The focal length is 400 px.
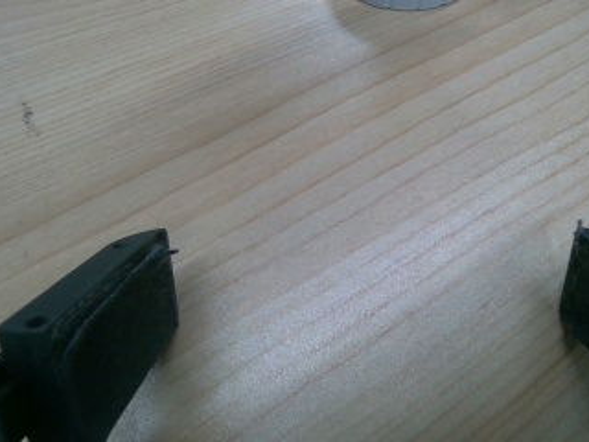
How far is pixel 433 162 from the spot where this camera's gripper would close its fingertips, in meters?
0.031

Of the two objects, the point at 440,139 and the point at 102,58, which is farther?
the point at 102,58

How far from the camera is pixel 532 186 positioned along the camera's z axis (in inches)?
4.18

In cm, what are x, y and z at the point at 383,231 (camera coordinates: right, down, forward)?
(2.4, 0.3, 10.4)

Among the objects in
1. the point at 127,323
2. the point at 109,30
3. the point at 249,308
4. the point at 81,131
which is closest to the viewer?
the point at 127,323

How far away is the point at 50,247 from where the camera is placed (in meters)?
0.109

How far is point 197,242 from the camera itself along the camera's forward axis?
0.349 feet

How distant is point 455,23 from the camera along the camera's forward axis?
0.451 ft

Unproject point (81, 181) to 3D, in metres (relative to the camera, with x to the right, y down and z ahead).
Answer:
(-0.060, -0.011, 0.118)

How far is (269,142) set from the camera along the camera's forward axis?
0.391 ft

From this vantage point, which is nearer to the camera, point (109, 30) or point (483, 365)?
point (483, 365)

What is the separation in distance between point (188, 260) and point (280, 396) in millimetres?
41

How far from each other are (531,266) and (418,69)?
7.2cm

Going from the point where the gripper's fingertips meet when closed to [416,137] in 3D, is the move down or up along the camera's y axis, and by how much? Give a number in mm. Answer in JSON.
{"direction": "up", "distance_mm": 31}

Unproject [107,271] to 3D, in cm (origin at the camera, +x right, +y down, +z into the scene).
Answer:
(-3.2, 0.9, 7.0)

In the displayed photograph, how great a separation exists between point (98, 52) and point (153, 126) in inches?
1.64

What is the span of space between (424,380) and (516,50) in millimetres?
113

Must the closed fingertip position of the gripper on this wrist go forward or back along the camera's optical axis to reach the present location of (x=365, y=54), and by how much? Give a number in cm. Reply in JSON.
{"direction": "forward", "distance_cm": 2.2}

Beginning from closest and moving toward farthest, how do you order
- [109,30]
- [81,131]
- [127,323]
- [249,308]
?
1. [127,323]
2. [249,308]
3. [81,131]
4. [109,30]

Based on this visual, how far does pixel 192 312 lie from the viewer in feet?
0.322

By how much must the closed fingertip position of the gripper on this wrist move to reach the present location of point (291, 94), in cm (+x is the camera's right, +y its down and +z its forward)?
(-1.9, -4.7, 1.6)

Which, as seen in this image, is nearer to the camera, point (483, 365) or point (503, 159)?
point (483, 365)

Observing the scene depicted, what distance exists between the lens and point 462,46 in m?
0.132

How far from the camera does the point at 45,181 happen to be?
0.119 metres

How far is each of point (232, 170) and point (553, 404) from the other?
9.7 centimetres

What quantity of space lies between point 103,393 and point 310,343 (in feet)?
0.141

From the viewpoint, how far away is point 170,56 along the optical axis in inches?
5.46
